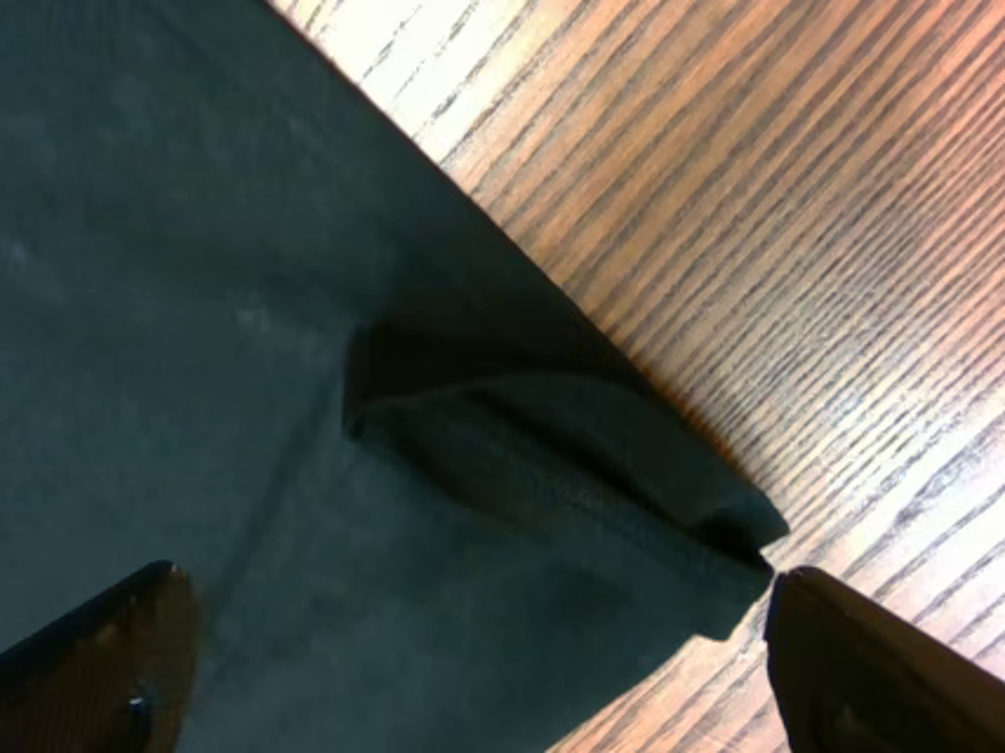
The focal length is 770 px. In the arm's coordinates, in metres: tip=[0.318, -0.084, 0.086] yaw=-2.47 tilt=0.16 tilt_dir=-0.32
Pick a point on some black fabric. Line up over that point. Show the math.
Black fabric: pixel (144, 328)
Going straight down, the gripper lands at: (514, 372)
Error right in the picture ≈ -0.095 m
Error up in the picture ≈ 0.004 m
Picture right, in the arm's axes = (cos(yaw), sin(yaw)) = (cos(-2.47), sin(-2.47)) = (-0.783, -0.622)
Picture up, in the arm's axes = (-sin(yaw), cos(yaw)) = (0.622, -0.783)
Move = error right × picture right + error up × picture up = -0.095 × (-0.783, -0.622) + 0.004 × (0.622, -0.783) = (0.077, 0.056) m
Goal = tip + move = (0.318, -0.084) + (0.077, 0.056) = (0.395, -0.028) m
Length of the move = √(0.077² + 0.056²) = 0.095 m
Lined up to begin with (within 0.02 m)? 0.095 ≥ 0.02, so no
